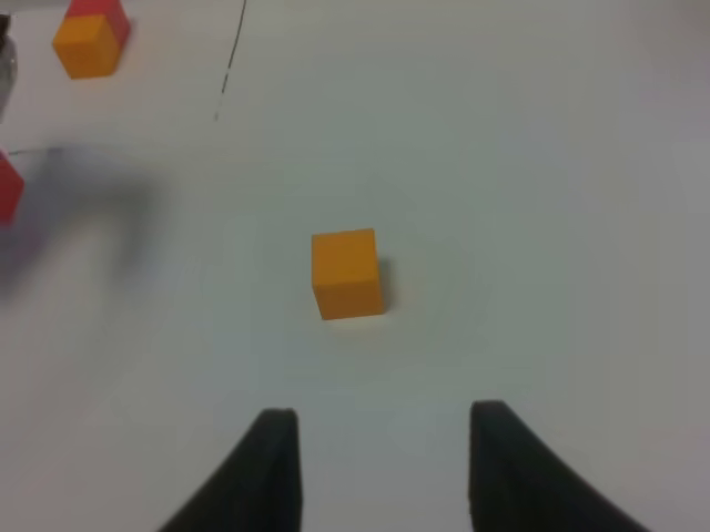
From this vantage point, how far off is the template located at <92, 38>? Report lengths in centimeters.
58.9
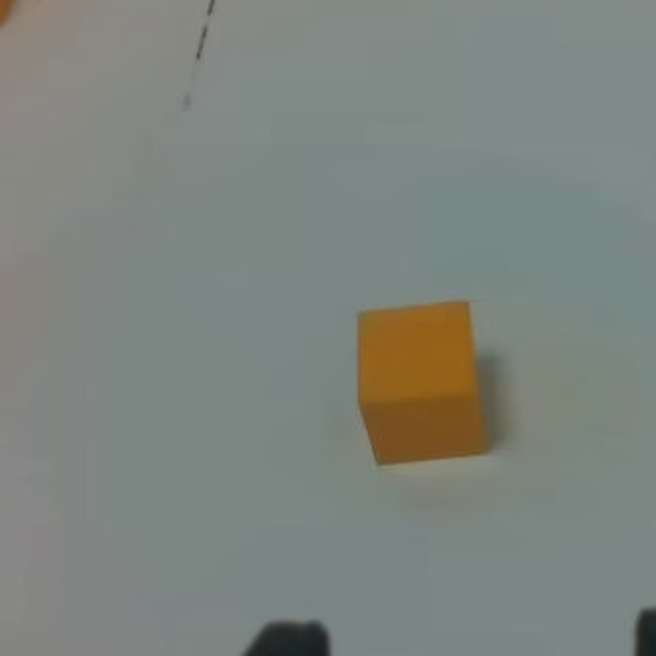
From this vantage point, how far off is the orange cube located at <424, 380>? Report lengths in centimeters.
39.1
